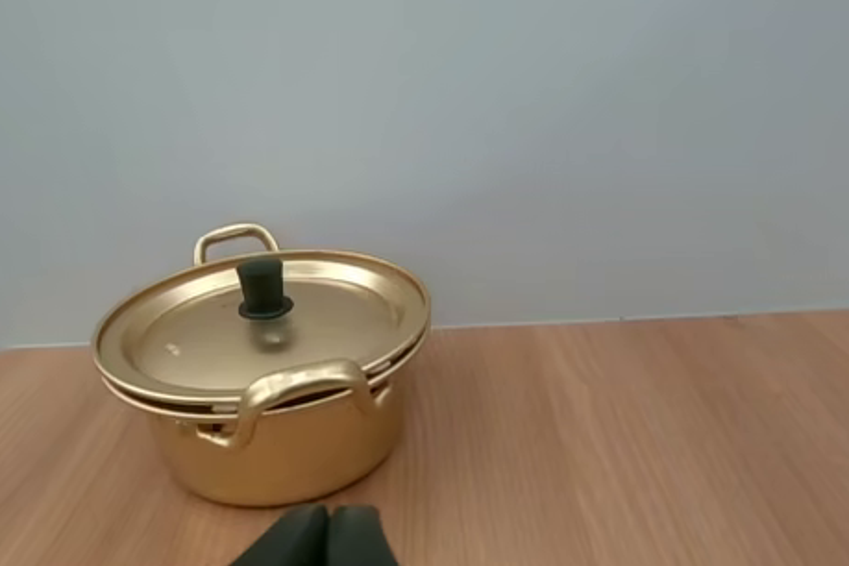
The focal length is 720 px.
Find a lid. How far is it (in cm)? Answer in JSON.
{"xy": [219, 326], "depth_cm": 35.9}
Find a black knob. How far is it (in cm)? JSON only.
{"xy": [263, 300], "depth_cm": 36.3}
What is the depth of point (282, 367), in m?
0.32
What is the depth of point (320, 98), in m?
0.43
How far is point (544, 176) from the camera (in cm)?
45.5
